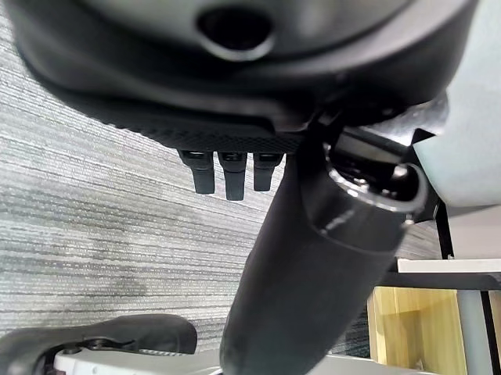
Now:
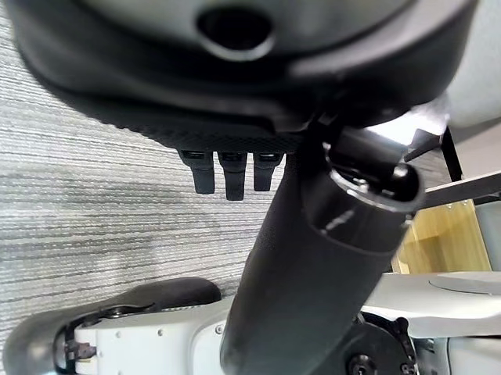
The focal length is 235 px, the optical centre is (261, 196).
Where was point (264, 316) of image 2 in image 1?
on the gripper
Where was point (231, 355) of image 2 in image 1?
on the gripper
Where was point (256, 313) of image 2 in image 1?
on the gripper
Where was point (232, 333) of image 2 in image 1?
on the gripper
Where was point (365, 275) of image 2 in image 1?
on the gripper
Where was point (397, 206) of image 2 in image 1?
on the gripper
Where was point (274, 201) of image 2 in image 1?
on the gripper
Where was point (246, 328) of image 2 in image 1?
on the gripper
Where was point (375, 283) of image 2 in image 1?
on the gripper
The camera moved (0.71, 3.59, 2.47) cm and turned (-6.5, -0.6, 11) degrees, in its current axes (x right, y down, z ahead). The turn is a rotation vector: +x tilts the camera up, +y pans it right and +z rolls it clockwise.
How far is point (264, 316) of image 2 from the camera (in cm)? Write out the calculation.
In image 1: it moves with the camera, so can't triangulate
Estimated depth ≈ 7.7 cm
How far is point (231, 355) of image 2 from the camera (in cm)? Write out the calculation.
In image 1: it moves with the camera, so can't triangulate
Estimated depth ≈ 9.6 cm
